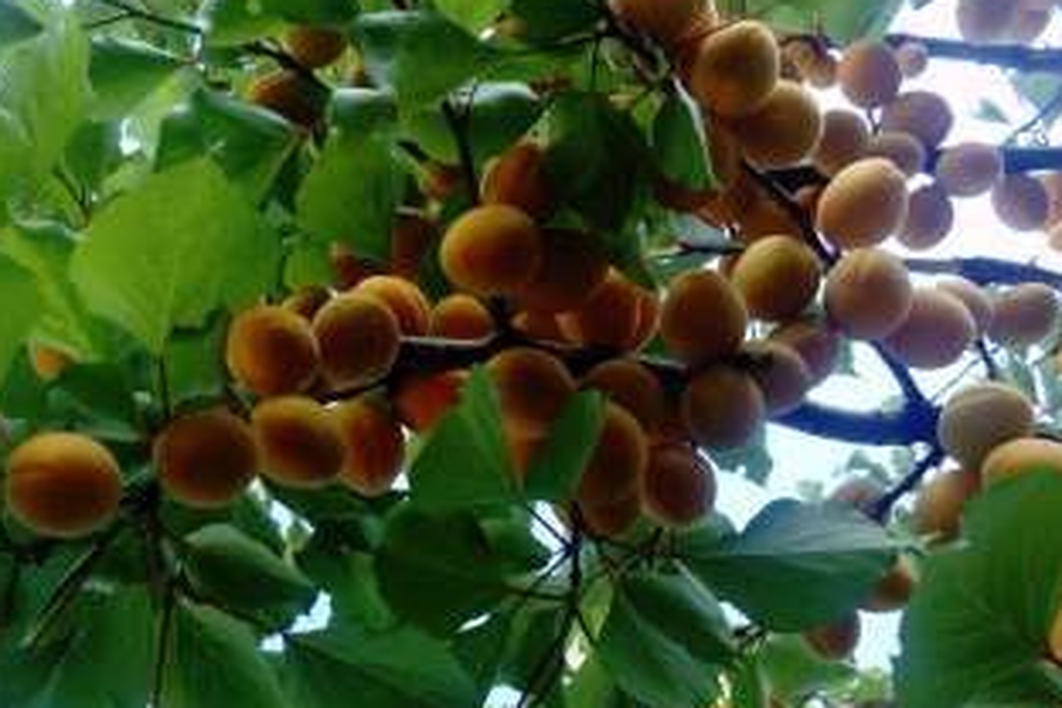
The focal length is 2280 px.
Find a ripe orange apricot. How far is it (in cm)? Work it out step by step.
Location: (62, 485)
Opposite edges: (5, 471), (120, 498)
Size in pixels = √((120 − 5)² + (498 − 471)²) = 118 px
Actual size ≈ 3.5 cm
Depth = focal length × actual size / size in pixels = 2280 × 3.5 / 118 = 67.6 cm
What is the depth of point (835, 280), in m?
0.809
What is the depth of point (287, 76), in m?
0.824
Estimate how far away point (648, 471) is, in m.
0.751
